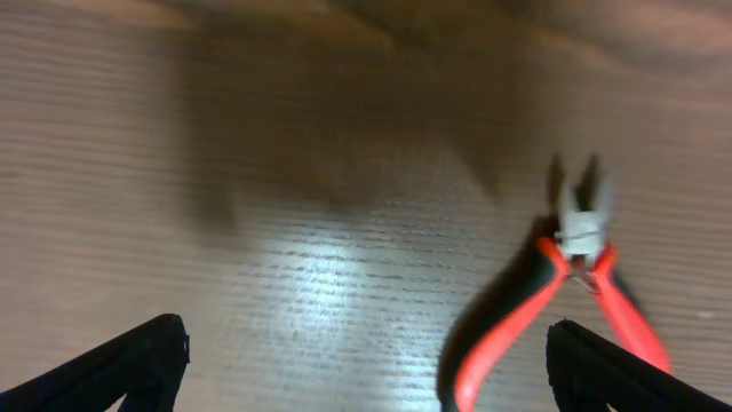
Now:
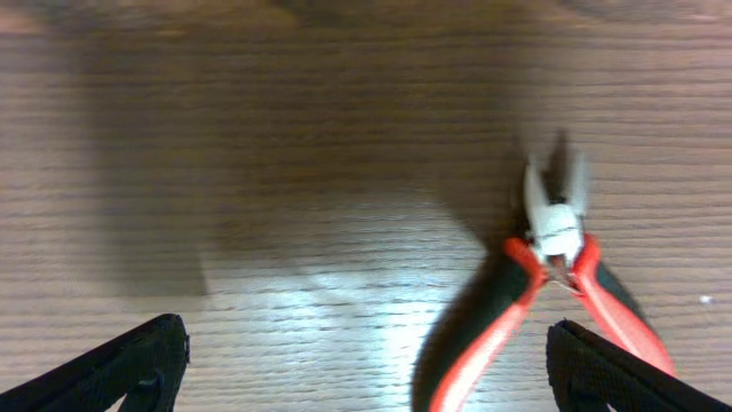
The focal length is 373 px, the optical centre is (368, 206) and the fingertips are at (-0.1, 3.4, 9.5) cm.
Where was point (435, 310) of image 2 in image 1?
[469, 293]
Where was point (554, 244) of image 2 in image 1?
[579, 245]
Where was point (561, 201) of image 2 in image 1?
[588, 210]
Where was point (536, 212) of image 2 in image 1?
[567, 216]
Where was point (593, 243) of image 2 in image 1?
[612, 249]
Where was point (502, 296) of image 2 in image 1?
[528, 287]
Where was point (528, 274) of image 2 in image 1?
[554, 269]
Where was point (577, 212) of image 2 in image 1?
[601, 220]
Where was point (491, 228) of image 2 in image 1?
[526, 227]
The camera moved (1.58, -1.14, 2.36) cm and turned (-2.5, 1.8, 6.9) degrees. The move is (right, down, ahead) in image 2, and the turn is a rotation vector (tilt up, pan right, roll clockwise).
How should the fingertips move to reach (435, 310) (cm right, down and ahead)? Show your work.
Match in image 1: (469, 293)
Lens distortion: small
Corrected for the turn = (469, 293) rotated by (2.5, -1.8, -6.9) degrees = (464, 264)
Shift in y = 264 − 310 = -46 px
Pixels from centre = 264 − 206 = 58 px
Depth = (focal length × move down − pixels from centre × move ahead) / shift = (373 × (-1.14) − 58 × 2.36) / (-46) = (-425.22 − 136.88) / (-46) = -562.1 / (-46) = 12.2 cm
Right of the camera = (x − centre x) × depth / focal length = (435 − 368) × 12.2 / 373 = 2.2 cm
Down from the camera = (y − centre y) × depth / focal length = (310 − 206) × 12.2 / 373 = 3.4 cm
From the fingertips = (right, down, depth) − fingertips = (2.2, 3.4, 12.2) − (-0.1, 3.4, 9.5) = (2.3, 0.0, 2.7) cm
If I closed now, would that point be between the fingertips? no
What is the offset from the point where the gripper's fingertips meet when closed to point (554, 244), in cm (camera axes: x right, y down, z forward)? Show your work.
Match in image 1: (579, 245)
Lens distortion: small
Corrected for the turn = (579, 245) rotated by (2.5, -1.8, -6.9) degrees = (566, 204)
Shift in y = 204 − 244 = -40 px
Pixels from centre = 204 − 206 = -2 px
Depth = (focal length × move down − pixels from centre × move ahead) / shift = (373 × (-1.14) − (-2) × 2.36) / (-40) = (-425.22 − (-4.72)) / (-40) = -420.5 / (-40) = 10.5 cm
Right of the camera = (x − centre x) × depth / focal length = (554 − 368) × 10.5 / 373 = 5.2 cm
Down from the camera = (y − centre y) × depth / focal length = (244 − 206) × 10.5 / 373 = 1.1 cm
From the fingertips = (right, down, depth) − fingertips = (5.2, 1.1, 10.5) − (-0.1, 3.4, 9.5) = (5.3, -2.3, 1.0) cm
If I closed now, would that point be between the fingertips? no
